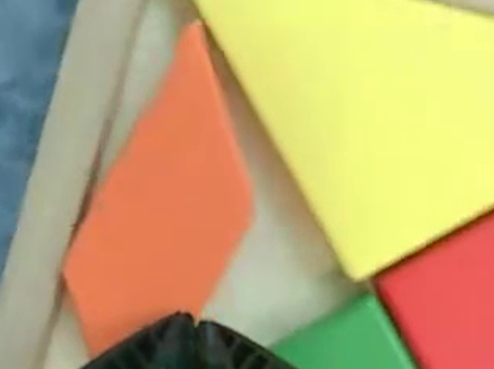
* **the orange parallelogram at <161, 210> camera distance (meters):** 0.13
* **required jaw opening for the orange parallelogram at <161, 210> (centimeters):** 3
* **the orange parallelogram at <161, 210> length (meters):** 0.05
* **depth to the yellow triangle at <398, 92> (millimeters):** 122
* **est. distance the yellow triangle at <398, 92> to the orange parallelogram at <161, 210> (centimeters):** 5
